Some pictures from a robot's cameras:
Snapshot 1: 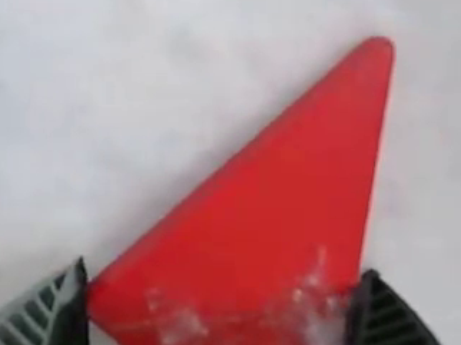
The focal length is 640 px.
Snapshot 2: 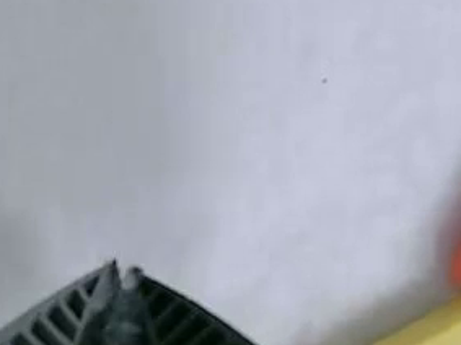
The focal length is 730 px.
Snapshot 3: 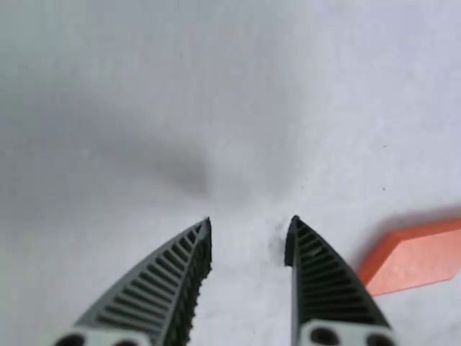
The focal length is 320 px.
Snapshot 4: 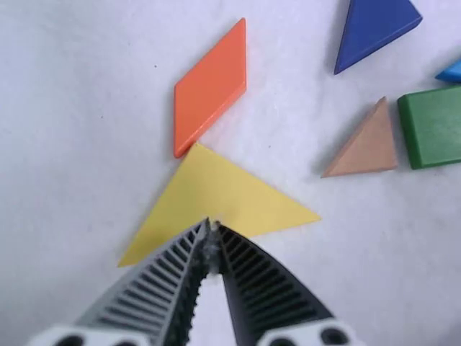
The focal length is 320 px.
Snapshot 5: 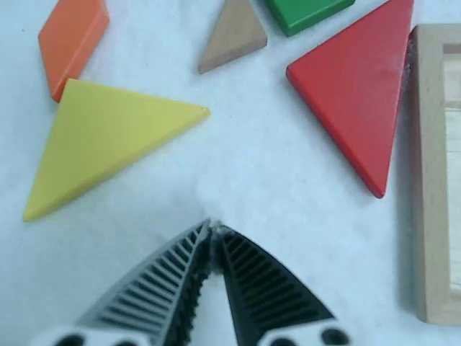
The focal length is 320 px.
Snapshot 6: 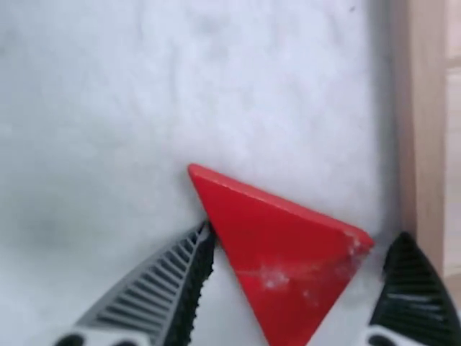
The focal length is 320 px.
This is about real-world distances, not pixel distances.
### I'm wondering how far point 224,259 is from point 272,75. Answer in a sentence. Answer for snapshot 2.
They're about 0.037 m apart.

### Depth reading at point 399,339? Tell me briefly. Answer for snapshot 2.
Approximately 0.145 m.

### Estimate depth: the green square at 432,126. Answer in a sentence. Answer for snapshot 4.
I'd say 0.142 m.

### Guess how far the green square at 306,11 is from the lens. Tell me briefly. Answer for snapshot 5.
About 0.133 m from the camera.

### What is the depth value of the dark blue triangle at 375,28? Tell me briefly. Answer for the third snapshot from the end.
Looks like 0.148 m.

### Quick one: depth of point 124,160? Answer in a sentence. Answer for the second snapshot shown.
Point 124,160 sits about 0.142 m away.

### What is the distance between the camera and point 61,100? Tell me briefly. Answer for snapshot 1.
Maybe 0.108 m.

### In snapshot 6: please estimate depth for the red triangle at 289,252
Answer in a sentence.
The camera is 0.117 m from the red triangle at 289,252.

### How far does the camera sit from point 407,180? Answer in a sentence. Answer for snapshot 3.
I'd say 0.148 m.

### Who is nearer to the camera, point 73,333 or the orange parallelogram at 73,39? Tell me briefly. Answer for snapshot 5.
Point 73,333, it seems.

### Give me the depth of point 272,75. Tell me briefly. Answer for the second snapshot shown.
About 0.145 m from the camera.

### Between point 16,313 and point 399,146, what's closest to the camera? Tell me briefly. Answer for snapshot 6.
point 399,146

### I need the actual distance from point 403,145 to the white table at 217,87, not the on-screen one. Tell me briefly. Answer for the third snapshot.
Looks like 0.086 m.

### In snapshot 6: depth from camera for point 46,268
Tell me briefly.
Approximately 0.126 m.

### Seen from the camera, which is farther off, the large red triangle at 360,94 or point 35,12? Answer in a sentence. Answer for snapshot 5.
Point 35,12 is deeper.

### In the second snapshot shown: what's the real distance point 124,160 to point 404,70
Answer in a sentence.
That's roughly 0.058 m.

